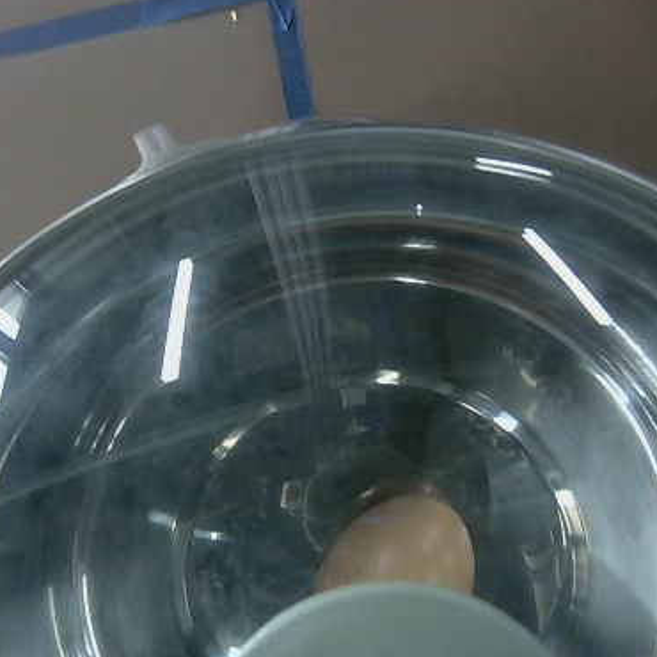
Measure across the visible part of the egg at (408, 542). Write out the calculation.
True span ≈ 4.1 cm
Opposite edges: (333, 542), (471, 543)
Span in pixels = sqrt((471 - 333)^2 + (543 - 542)^2) = 138 px
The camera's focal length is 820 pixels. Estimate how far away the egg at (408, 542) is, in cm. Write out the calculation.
Depth = focal length * true span / span in pixels = 820 * 4.1 / 138 = 24.4 cm
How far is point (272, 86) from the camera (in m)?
0.29
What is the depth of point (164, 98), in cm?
29.5
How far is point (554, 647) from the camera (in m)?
0.26
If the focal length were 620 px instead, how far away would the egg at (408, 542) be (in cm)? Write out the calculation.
Depth = focal length * true span / span in pixels = 620 * 4.1 / 138 = 18.4 cm
